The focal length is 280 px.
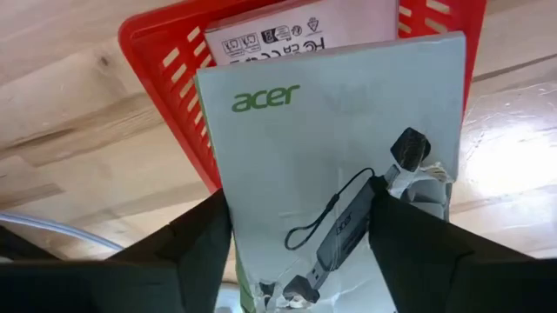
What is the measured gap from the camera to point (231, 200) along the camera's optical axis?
99mm

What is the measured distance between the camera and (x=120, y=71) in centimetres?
16.2

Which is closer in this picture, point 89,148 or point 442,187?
point 442,187

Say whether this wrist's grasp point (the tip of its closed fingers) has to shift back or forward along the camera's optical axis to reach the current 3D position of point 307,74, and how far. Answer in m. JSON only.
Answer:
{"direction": "back", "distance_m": 0.022}

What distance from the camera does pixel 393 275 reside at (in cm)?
9.2

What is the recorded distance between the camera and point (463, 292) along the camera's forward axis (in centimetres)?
6.2

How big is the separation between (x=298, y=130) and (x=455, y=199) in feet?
0.674

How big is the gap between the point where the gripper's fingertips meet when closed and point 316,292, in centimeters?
3.7

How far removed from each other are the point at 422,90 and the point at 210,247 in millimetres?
81

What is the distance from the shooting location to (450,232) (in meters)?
0.072

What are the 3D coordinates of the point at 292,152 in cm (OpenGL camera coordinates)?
(0.5, 0.1, -9.3)

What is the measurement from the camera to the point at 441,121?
9.4 cm

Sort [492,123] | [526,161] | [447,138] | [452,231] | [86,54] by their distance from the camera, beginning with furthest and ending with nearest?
[526,161]
[492,123]
[86,54]
[447,138]
[452,231]

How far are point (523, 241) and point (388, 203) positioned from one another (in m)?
0.274

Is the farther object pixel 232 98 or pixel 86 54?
pixel 86 54

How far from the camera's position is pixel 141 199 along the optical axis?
0.782 ft

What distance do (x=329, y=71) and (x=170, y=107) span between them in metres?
0.074

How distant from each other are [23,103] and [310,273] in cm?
20.2

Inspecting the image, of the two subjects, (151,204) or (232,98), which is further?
(151,204)

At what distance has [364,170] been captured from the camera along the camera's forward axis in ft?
0.314

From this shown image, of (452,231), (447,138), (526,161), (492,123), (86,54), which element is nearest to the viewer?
(452,231)

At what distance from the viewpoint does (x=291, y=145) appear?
9.2 centimetres

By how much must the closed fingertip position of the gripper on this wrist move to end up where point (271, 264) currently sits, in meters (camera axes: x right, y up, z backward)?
(-0.013, -0.024, 0.000)

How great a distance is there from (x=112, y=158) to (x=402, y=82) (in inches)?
7.90

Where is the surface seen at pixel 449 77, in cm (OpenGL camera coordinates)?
(5.5, 2.5, -9.0)

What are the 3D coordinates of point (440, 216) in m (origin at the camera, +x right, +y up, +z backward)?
(0.059, -0.022, -0.101)

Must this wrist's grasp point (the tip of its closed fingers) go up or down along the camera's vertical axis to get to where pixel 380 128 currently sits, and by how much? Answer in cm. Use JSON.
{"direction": "up", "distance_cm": 2.7}
